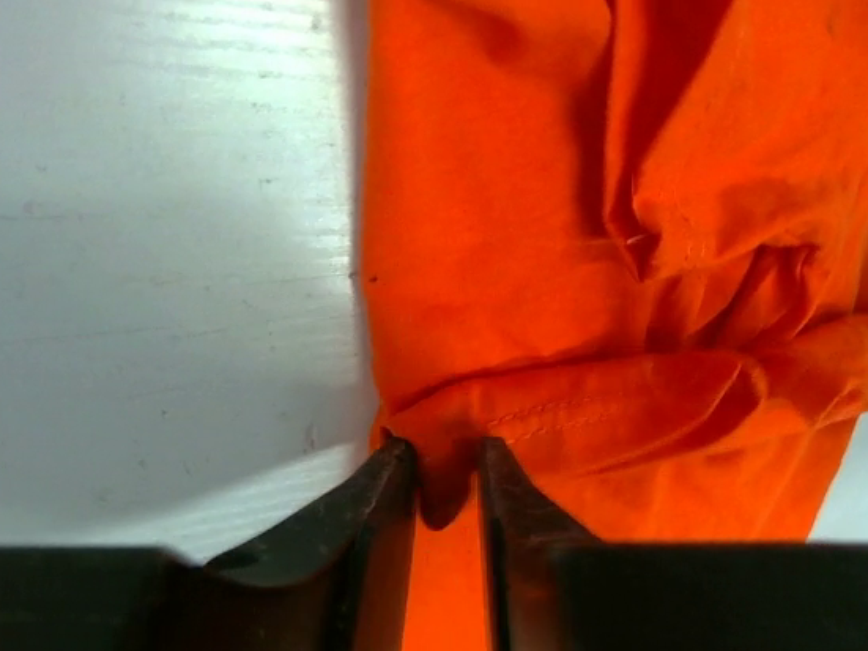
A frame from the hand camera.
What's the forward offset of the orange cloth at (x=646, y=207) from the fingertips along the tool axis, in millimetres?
36 millimetres
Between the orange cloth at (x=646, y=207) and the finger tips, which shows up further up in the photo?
the orange cloth at (x=646, y=207)
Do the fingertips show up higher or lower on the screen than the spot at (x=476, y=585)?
higher
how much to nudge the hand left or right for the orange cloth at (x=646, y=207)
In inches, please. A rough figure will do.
2 inches right
